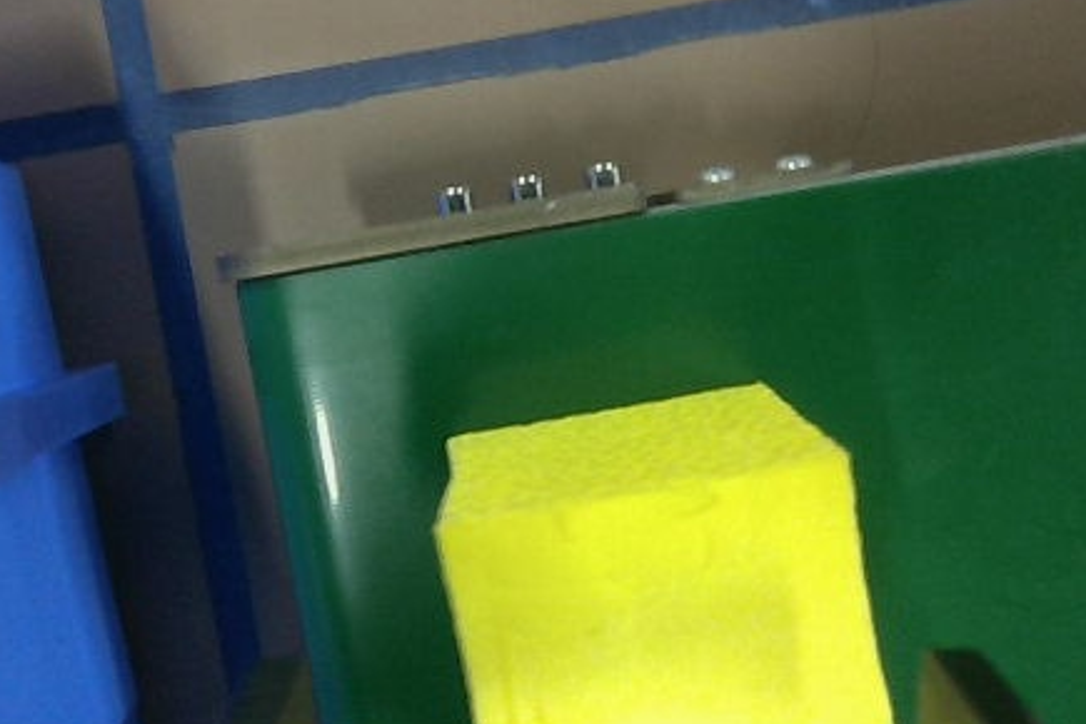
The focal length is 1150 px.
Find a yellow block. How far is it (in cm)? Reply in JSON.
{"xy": [652, 560], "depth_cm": 17.4}
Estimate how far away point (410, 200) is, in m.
0.28
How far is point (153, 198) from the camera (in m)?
0.28
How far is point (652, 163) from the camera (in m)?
0.28
